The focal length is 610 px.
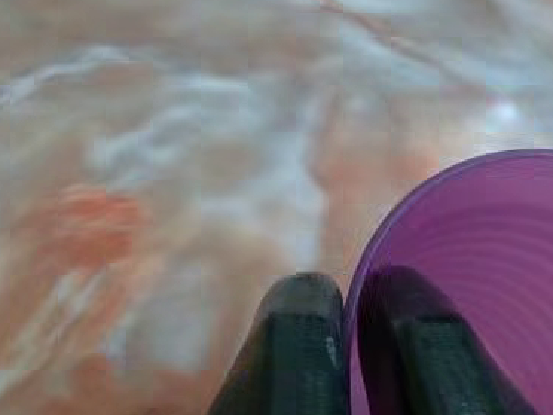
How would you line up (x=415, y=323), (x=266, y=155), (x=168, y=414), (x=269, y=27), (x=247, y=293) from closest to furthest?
1. (x=415, y=323)
2. (x=168, y=414)
3. (x=247, y=293)
4. (x=266, y=155)
5. (x=269, y=27)

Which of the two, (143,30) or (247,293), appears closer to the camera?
(247,293)

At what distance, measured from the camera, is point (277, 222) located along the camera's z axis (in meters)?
0.222

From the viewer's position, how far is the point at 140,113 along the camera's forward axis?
0.268 metres

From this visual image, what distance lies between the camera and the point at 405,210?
11.7 cm

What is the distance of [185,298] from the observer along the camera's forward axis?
20.1cm

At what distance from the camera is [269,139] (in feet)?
0.833

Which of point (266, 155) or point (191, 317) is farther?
point (266, 155)

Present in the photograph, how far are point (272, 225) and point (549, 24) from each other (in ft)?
0.615

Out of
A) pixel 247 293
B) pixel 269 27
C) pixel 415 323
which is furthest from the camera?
pixel 269 27

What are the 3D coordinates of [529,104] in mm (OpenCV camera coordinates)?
(110, -45, 262)

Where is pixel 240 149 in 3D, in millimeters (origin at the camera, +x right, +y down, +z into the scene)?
(-15, -23, 250)

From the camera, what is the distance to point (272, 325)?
7.3cm

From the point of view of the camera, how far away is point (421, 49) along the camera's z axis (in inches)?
11.52

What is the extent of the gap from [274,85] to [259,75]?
0.035ft

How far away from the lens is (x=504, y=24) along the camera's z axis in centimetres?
30.4

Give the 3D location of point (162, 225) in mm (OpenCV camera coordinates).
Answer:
(-42, 7, 224)

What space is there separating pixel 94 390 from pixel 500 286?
12.1 centimetres

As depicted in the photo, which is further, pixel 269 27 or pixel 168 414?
pixel 269 27

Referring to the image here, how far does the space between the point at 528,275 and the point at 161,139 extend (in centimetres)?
16.8

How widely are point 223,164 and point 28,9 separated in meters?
0.166

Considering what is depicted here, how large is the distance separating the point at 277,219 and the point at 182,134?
63mm

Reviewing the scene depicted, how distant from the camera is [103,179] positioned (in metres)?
0.242
